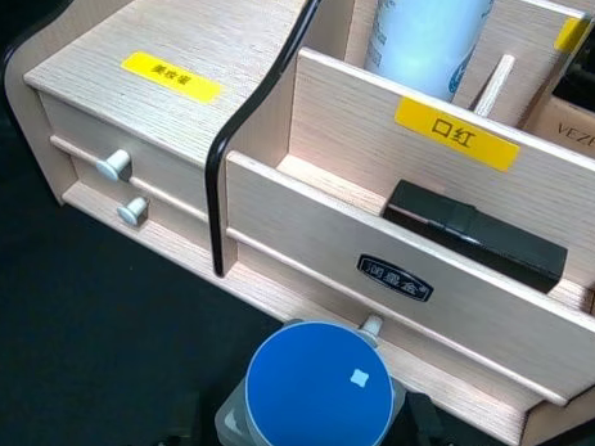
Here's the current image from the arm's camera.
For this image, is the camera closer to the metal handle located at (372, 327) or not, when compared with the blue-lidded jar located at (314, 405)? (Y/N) N
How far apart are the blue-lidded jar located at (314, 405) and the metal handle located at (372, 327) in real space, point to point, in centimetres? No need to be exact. Roughly 6 cm in a straight line.
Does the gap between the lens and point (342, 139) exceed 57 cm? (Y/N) N
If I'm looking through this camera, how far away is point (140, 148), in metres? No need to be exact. Estimated at 0.22 m.
